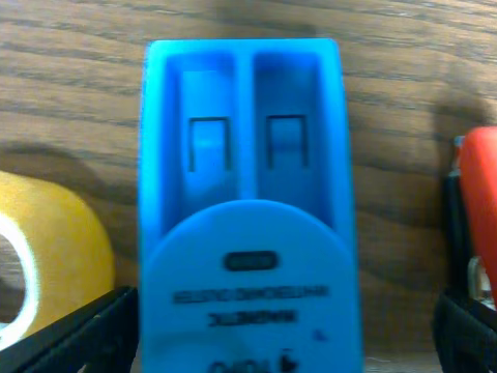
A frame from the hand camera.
> In a left-right flipped copy of this picture, which side would the blue magnetic whiteboard duster be on relative to the yellow tape roll, right or left? Answer in JSON.
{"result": "left"}
> If the yellow tape roll switched sides relative to the gripper, would it end up on the camera's right? Answer in JSON.
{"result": "yes"}
> Reading the photo as a north-up map, which of the blue magnetic whiteboard duster or the yellow tape roll would you reach first when walking in from its southern edge? Answer in JSON.
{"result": "the blue magnetic whiteboard duster"}
